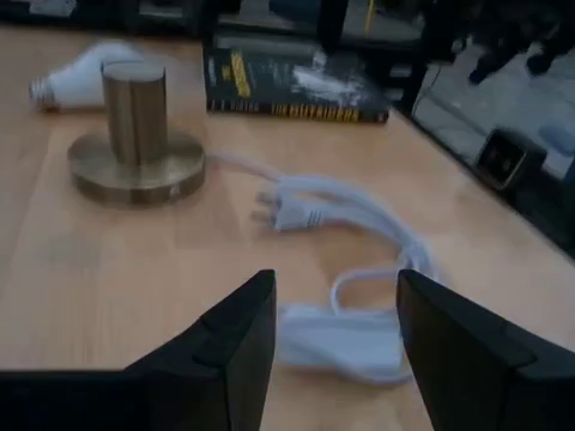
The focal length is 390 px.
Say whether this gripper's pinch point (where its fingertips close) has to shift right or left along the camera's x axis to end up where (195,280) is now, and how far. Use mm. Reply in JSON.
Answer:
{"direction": "left", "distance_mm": 69}

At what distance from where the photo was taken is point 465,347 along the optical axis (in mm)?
69

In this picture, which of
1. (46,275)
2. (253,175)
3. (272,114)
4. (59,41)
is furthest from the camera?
(59,41)

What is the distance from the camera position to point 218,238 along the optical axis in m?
0.271

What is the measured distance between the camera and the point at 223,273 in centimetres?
24.4

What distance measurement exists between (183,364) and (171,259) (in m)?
0.197

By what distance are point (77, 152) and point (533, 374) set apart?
0.324 m

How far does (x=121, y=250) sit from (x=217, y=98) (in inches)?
9.75

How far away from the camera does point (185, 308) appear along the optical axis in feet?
0.710

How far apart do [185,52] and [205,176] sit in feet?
1.178

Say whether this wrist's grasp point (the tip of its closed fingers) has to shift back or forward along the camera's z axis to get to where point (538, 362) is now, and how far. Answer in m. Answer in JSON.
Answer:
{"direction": "back", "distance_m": 0.051}

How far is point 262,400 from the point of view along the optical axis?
0.088m

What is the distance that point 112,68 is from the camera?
26.9 centimetres

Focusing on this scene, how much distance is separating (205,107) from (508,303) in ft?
1.208

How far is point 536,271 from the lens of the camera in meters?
0.296

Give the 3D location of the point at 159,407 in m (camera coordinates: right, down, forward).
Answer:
(-0.012, 0.018, 0.037)

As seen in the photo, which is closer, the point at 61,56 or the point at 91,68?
the point at 91,68

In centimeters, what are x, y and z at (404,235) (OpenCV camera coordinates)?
(8.9, 1.5, 29.4)

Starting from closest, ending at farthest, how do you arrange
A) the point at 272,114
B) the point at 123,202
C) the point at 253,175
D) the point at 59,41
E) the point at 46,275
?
1. the point at 46,275
2. the point at 123,202
3. the point at 253,175
4. the point at 272,114
5. the point at 59,41

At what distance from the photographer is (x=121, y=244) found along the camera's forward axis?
0.250 meters

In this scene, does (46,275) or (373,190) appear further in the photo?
(373,190)

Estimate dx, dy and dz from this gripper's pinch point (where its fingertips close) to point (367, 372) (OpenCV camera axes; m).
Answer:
(0.026, 0.059, 0.082)

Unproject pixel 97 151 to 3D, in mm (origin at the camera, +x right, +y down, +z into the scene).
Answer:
(-149, -50, 307)

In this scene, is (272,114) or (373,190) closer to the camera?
(373,190)

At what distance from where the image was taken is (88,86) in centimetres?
38.0

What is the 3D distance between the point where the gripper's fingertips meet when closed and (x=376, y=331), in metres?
0.117

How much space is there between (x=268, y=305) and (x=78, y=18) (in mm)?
648
